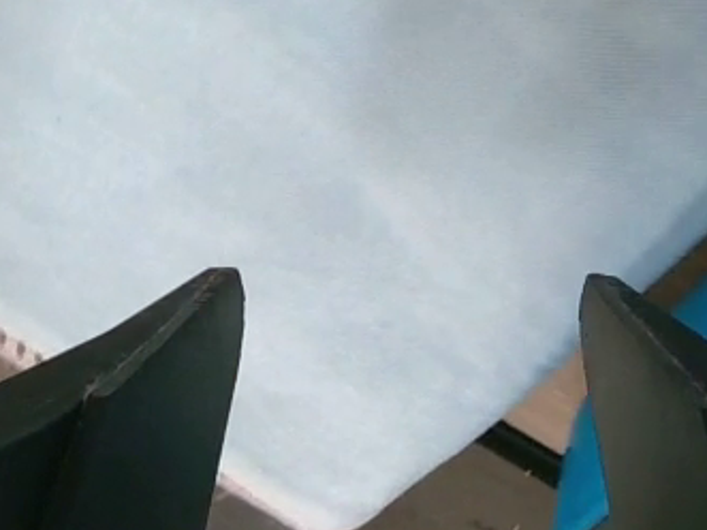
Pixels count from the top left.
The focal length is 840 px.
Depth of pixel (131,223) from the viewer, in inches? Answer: Approximately 11.1 in
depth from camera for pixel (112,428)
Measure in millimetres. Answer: Approximately 91 mm
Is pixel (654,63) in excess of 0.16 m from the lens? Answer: Yes
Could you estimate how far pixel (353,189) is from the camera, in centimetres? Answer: Approximately 24.4 cm
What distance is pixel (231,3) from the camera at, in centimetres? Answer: Approximately 21.4 cm
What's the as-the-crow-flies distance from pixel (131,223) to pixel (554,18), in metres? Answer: Approximately 0.157 m
